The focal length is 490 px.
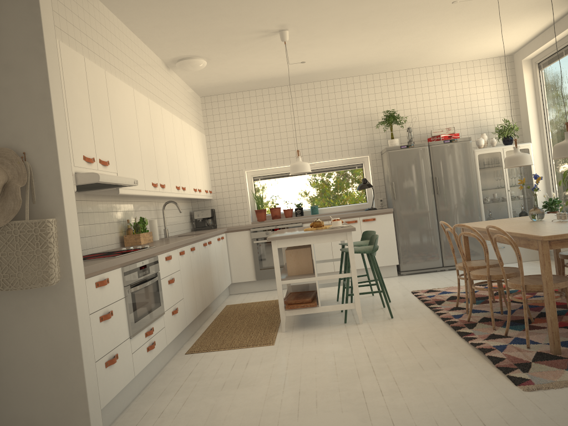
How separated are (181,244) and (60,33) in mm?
1979

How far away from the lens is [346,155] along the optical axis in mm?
7208

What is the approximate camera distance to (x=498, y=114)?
7.08 m

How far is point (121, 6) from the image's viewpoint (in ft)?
13.1

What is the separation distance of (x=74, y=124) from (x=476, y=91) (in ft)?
19.1

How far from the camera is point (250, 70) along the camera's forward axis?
6.26 m

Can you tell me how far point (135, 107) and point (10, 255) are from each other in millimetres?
2342

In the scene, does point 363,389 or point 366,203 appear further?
point 366,203

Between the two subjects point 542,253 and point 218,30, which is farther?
point 218,30

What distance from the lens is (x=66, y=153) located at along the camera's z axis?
8.02 feet

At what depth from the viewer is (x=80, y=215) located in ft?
12.5

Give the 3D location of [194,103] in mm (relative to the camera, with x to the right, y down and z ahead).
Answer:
(-1249, -1486, 6900)

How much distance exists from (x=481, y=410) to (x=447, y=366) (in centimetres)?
65

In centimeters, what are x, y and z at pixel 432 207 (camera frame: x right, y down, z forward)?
(201, -2, 664)

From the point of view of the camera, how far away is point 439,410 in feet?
8.18

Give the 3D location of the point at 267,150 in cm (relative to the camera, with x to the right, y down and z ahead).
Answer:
(-25, -88, 727)

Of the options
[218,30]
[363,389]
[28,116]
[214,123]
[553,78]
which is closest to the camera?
[28,116]

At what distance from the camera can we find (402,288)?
5830 mm

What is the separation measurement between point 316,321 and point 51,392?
271cm

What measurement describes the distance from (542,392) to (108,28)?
3930 millimetres

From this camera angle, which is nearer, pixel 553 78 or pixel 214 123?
pixel 553 78

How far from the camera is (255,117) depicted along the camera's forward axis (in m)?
7.28

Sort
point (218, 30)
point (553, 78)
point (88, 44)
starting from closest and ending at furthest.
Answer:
point (88, 44)
point (218, 30)
point (553, 78)
